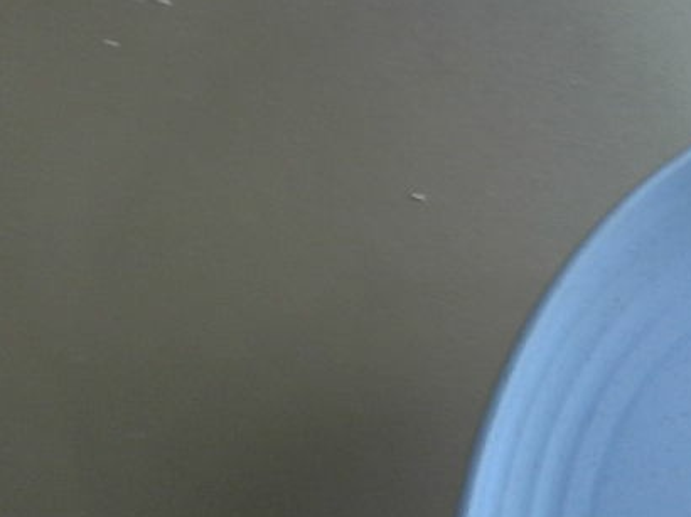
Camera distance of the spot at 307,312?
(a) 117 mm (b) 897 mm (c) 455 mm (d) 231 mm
d
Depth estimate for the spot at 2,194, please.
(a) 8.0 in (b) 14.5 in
a
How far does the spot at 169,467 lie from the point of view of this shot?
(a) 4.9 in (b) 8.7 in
b
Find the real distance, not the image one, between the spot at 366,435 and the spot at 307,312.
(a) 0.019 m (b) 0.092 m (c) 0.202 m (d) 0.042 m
d
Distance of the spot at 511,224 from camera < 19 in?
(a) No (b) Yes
b
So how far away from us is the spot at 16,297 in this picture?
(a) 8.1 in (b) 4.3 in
a
